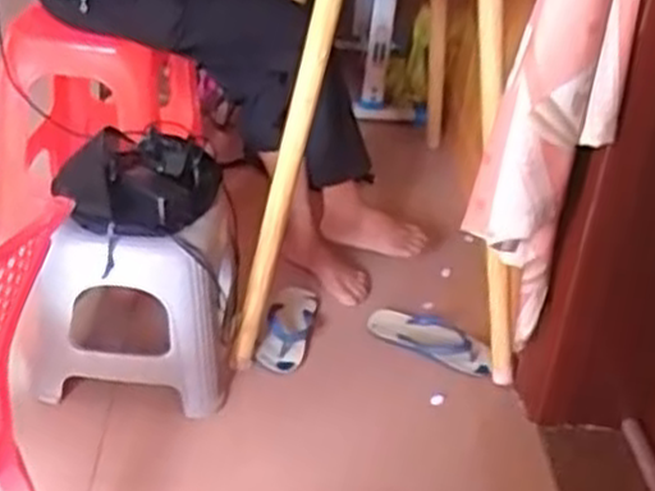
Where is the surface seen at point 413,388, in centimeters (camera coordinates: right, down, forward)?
(15.0, 24.9, 159.3)

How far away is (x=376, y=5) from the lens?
2.349 m

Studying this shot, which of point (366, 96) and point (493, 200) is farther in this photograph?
point (366, 96)

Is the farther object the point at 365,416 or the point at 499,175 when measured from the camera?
the point at 365,416

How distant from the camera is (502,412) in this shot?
154.6cm

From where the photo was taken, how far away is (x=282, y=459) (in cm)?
151.6

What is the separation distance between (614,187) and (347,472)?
62.3 centimetres

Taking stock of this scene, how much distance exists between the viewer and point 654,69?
1.136 m

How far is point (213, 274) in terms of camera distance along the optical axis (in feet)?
4.557

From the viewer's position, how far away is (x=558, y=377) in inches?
62.21

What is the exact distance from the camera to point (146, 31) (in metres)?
1.590

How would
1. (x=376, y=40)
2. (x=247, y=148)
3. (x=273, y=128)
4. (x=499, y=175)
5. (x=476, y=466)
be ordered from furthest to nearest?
1. (x=376, y=40)
2. (x=247, y=148)
3. (x=273, y=128)
4. (x=476, y=466)
5. (x=499, y=175)

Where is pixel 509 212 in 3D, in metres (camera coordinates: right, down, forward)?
(0.262, -0.047, 1.313)

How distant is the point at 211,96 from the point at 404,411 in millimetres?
1130

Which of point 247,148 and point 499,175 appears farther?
point 247,148

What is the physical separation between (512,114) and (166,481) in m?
0.800

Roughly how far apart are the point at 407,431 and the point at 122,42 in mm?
823

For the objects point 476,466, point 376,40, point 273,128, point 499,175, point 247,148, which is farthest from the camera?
point 376,40

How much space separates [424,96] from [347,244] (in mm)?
923

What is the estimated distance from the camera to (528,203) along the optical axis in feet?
4.213

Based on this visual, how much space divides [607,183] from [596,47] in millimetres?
220

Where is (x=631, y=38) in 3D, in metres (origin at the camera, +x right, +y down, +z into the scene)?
(0.378, -0.257, 1.132)

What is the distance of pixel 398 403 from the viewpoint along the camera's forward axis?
61.61 inches
